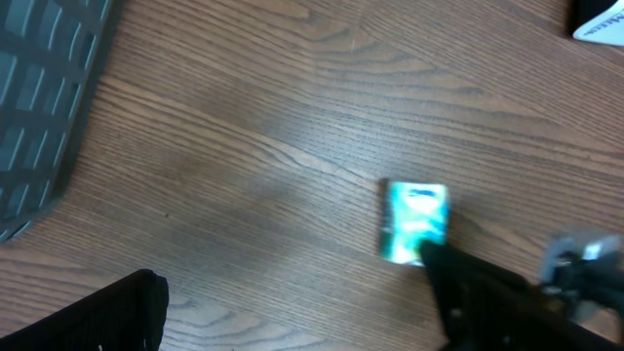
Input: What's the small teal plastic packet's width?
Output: 56 mm
